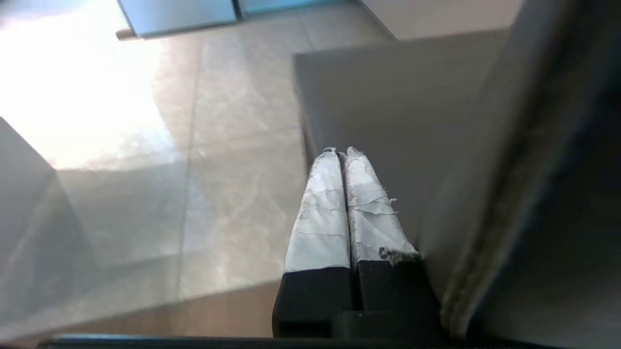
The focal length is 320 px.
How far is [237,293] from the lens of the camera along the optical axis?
83.5 cm

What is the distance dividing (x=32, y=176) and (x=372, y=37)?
66.16 inches

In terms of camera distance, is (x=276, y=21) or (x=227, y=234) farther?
(x=276, y=21)

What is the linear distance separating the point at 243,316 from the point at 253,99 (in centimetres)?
97.0

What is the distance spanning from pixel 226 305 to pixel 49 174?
0.91 metres

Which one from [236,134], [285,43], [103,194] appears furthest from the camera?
[285,43]

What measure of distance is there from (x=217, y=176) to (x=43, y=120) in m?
0.99

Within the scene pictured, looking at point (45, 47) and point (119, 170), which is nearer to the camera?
point (119, 170)

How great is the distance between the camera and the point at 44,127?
140.6cm

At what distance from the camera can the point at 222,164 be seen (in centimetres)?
117.0

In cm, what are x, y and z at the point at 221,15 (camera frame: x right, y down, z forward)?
(-55.9, -102.8, 197.2)

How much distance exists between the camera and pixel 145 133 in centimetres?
132.7

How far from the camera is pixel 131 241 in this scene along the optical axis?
3.169ft

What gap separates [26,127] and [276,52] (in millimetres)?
1239

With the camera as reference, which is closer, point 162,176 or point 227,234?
point 227,234

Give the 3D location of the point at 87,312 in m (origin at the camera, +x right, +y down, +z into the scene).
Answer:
(-0.589, 0.357, 0.824)

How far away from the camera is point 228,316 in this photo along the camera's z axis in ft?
2.61

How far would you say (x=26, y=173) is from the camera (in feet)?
3.50

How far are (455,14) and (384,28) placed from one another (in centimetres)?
77.5

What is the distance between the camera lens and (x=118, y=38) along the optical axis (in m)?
1.98

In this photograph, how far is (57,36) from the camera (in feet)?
6.91

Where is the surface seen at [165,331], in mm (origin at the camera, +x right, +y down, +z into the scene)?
(-361, 382, 777)

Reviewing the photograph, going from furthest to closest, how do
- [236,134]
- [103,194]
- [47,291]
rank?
1. [236,134]
2. [103,194]
3. [47,291]
